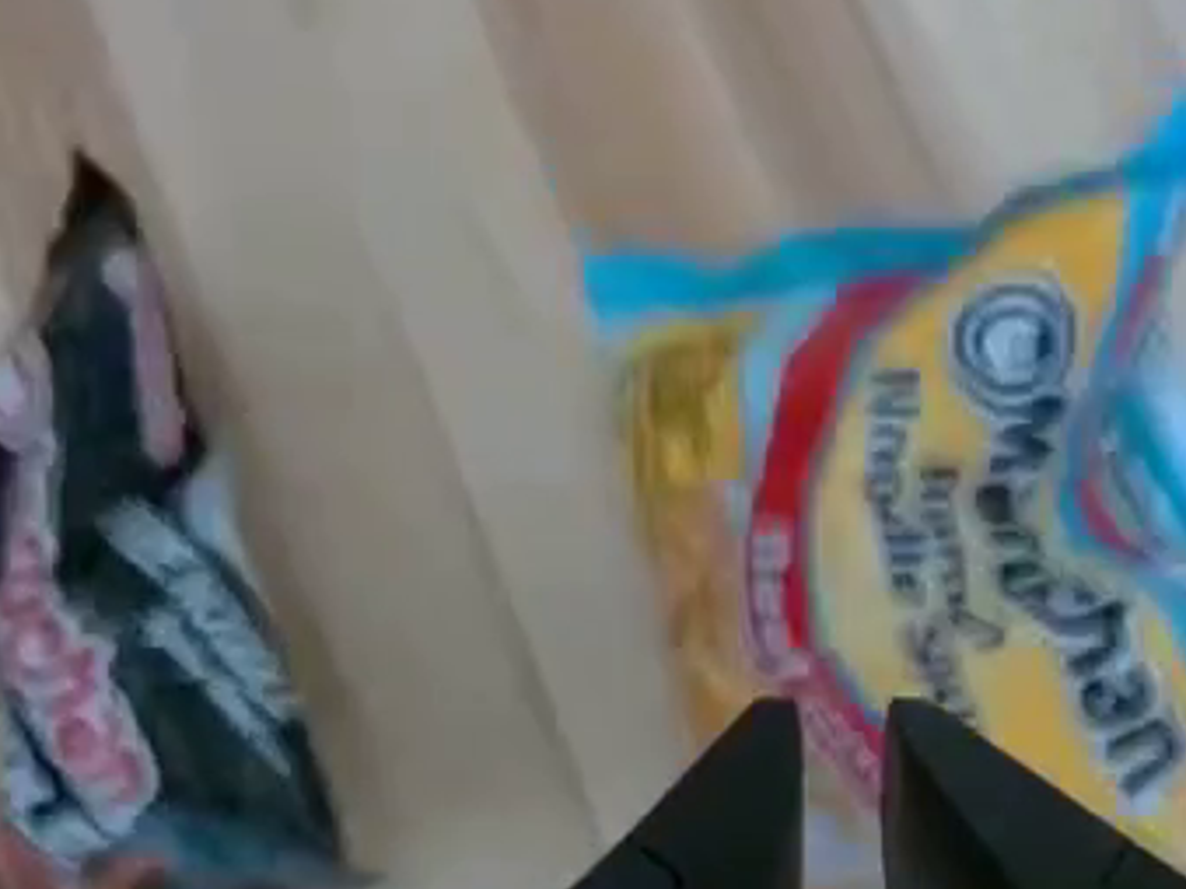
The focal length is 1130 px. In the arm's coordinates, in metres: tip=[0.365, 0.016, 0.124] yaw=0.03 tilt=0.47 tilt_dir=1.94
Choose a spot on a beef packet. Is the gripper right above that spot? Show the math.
Beef packet: pixel (61, 638)
Going straight down, the gripper lands at: (883, 693)
Offset right in the picture ≈ -0.141 m
Offset up in the picture ≈ 0.011 m
Picture right, in the arm's axes = (cos(yaw), sin(yaw)) = (cos(0.03), sin(0.03)) = (1.000, 0.030)
Picture up, in the arm's axes = (-sin(yaw), cos(yaw)) = (-0.030, 1.000)
Move = offset right × picture right + offset up × picture up = -0.141 × (1.000, 0.030) + 0.011 × (-0.030, 1.000) = (-0.141, 0.007) m
Target = tip + move = (0.365, 0.016) + (-0.141, 0.007) = (0.224, 0.023) m
Distance to move = √((-0.141)² + 0.007²) = 0.141 m
Lined up (within 0.02 m)? 0.141 ≥ 0.02, so no
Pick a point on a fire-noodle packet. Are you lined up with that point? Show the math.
Fire-noodle packet: pixel (946, 530)
Going straight down, the gripper lands at: (883, 693)
Offset right in the picture ≈ 0.013 m
Offset up in the picture ≈ 0.030 m
Picture right, in the arm's axes = (cos(yaw), sin(yaw)) = (cos(0.03), sin(0.03)) = (1.000, 0.030)
Picture up, in the arm's axes = (-sin(yaw), cos(yaw)) = (-0.030, 1.000)
Move = offset right × picture right + offset up × picture up = 0.013 × (1.000, 0.030) + 0.030 × (-0.030, 1.000) = (0.012, 0.030) m
Target = tip + move = (0.365, 0.016) + (0.012, 0.030) = (0.377, 0.046) m
Distance to move = √(0.012² + 0.030²) = 0.032 m
Lined up (within 0.02 m)? 0.032 ≥ 0.02, so no
